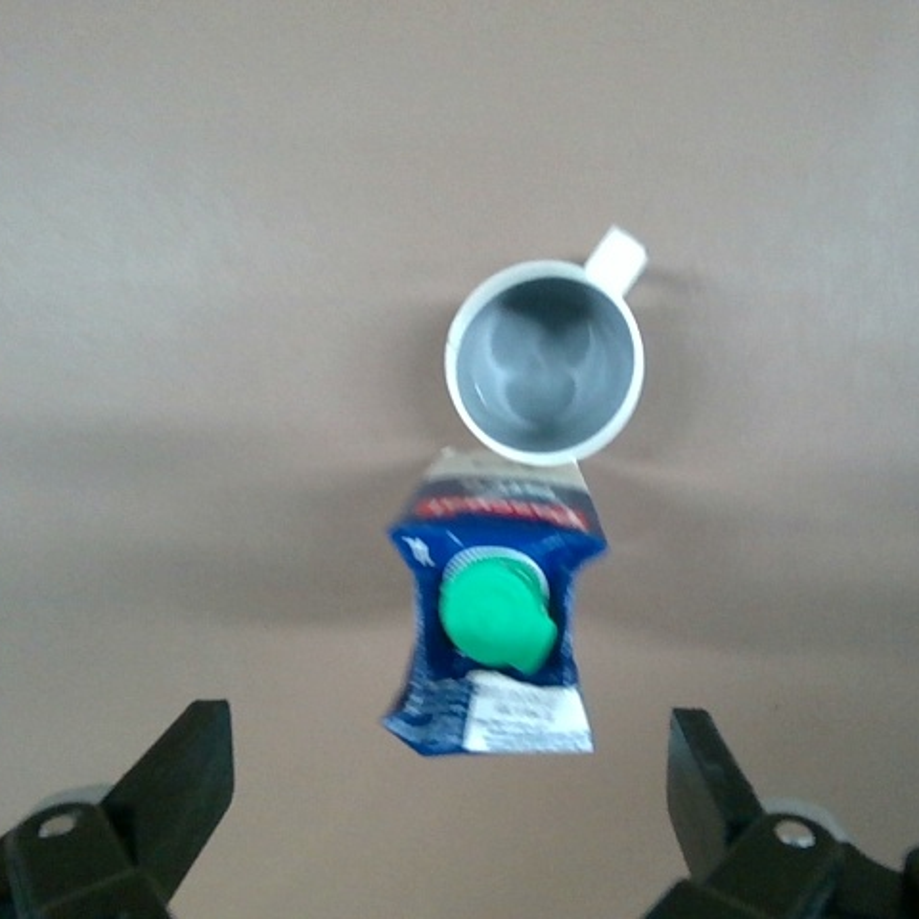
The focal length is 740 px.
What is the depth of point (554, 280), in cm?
32.2
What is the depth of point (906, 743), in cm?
42.6
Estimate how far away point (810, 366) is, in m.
0.398
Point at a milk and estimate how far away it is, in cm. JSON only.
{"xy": [496, 628], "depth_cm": 23.7}
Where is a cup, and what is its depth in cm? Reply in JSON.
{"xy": [544, 362], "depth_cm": 40.4}
